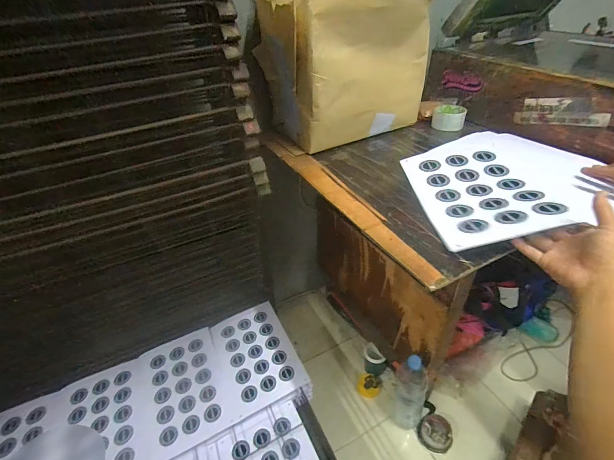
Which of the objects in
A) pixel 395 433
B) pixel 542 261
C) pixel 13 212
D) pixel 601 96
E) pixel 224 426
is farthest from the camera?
pixel 395 433

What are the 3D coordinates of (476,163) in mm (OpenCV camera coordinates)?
(350, -137, 654)

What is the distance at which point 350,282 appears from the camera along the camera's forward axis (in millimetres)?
1184

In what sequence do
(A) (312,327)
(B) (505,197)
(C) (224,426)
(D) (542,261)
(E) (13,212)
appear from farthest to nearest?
1. (A) (312,327)
2. (C) (224,426)
3. (B) (505,197)
4. (D) (542,261)
5. (E) (13,212)

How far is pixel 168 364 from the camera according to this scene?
0.942 metres

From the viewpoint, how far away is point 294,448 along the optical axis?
77.3cm

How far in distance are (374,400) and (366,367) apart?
10.8 cm

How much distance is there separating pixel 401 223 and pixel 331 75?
14.66 inches

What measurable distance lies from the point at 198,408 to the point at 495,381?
0.946 metres

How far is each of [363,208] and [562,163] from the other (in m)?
0.405

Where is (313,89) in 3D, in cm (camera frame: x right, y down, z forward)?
(1.3, -30.5, 68.9)

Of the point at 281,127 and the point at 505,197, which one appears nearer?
the point at 505,197

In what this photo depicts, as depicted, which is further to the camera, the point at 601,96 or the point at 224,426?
the point at 224,426

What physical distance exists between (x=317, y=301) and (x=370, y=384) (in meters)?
0.412

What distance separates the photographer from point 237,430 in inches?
31.69

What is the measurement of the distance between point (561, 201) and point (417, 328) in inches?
18.69

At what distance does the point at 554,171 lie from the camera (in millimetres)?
603

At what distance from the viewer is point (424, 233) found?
0.522m

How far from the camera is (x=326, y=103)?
0.728m

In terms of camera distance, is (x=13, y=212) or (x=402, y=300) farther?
(x=402, y=300)

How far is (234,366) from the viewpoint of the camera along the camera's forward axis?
92.0 centimetres

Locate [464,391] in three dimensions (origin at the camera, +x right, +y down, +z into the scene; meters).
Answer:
(0.508, 0.524, 1.027)

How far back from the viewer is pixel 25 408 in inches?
34.00
